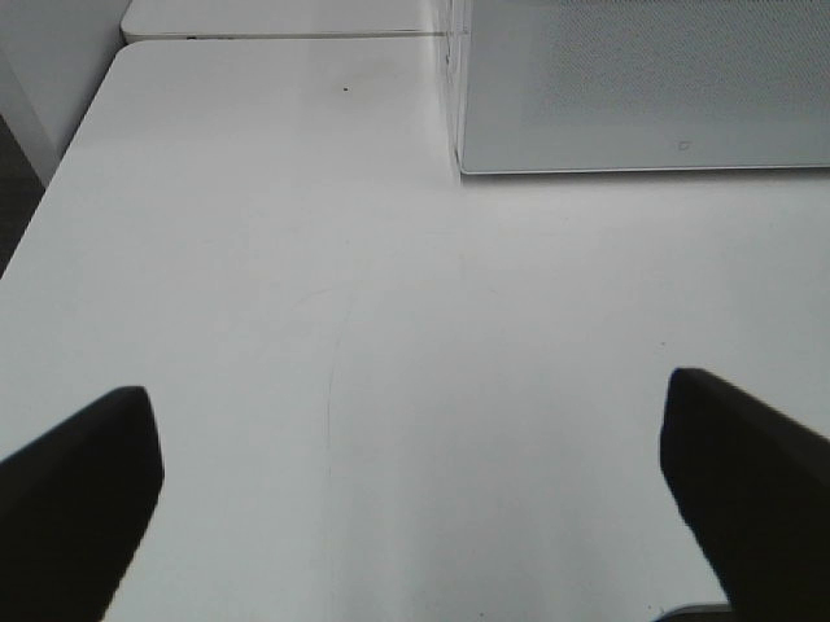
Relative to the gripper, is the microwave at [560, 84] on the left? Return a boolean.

False

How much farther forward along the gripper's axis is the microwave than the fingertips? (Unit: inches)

Close to 15.0 inches.

